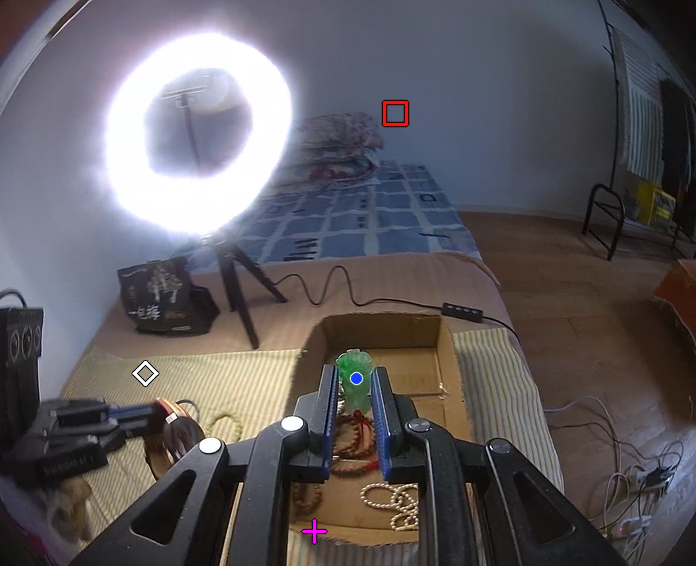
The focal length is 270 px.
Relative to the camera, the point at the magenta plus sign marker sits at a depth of 0.187 meters.
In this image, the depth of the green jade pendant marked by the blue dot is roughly 0.132 meters.
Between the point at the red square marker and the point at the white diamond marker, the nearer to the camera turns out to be the point at the white diamond marker.
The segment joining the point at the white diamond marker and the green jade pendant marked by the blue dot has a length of 0.472 meters.
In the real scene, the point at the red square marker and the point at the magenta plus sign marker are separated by 1.648 meters, point to point.
